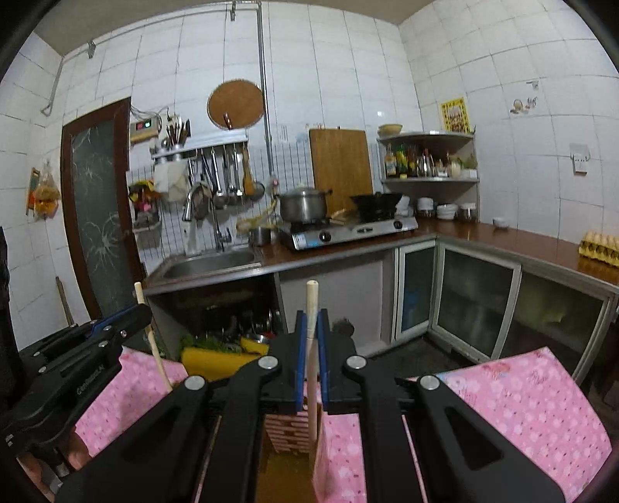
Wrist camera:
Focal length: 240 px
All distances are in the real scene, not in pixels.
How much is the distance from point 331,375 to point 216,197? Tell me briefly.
1279 mm

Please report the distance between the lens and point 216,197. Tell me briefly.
Roughly 1192 mm from the viewpoint.

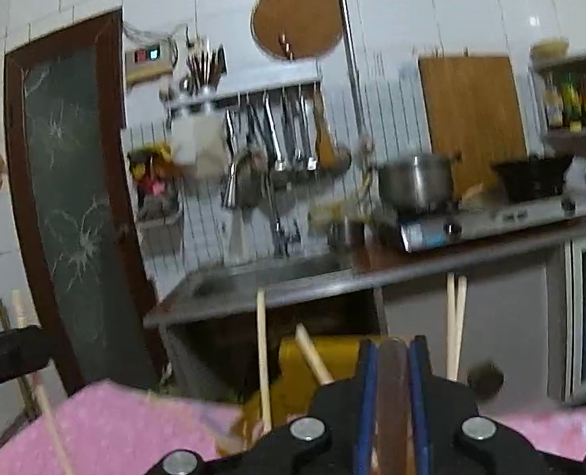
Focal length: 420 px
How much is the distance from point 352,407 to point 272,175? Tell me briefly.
1358 mm

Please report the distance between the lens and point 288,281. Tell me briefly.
Roughly 1180 mm from the viewpoint.

